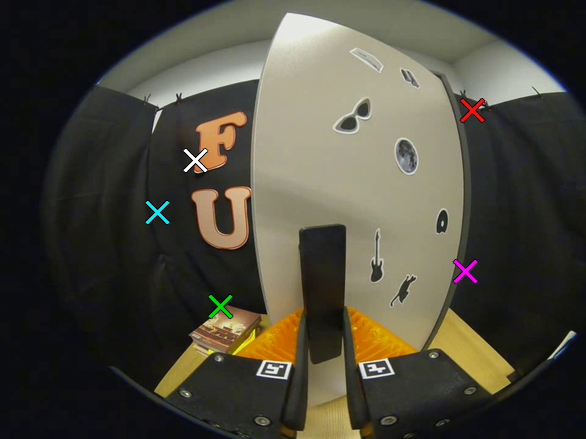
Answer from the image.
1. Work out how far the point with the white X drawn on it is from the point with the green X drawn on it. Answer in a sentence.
That's roughly 758 millimeters.
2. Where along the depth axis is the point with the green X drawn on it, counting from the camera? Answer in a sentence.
The depth is 830 millimeters.
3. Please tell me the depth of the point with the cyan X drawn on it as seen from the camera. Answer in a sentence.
Its depth is about 808 millimeters.
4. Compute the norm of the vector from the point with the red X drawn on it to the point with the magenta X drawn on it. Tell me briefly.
Close to 1007 millimeters.
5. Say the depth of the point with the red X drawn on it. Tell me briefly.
Looks like 570 millimeters.
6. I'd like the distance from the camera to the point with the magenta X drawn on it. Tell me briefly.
About 661 millimeters.
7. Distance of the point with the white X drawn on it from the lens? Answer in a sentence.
The camera is 749 millimeters from the point with the white X drawn on it.
